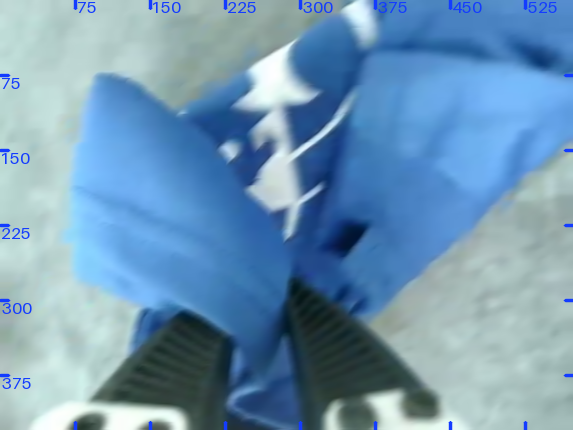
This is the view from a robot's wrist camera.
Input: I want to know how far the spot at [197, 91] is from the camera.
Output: 200 millimetres from the camera.
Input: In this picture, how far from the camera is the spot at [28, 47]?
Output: Roughly 196 millimetres from the viewpoint.
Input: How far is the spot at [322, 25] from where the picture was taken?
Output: It's roughly 185 millimetres from the lens.
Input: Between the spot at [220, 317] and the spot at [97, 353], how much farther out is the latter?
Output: Estimated 116 millimetres.
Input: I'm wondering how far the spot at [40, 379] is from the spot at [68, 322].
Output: I'd say 39 millimetres.
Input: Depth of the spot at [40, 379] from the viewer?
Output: The camera is 227 millimetres from the spot at [40, 379].
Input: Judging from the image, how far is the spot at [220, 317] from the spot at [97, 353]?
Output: I get 153 millimetres.
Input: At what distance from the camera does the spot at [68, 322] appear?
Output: 221 millimetres or so.
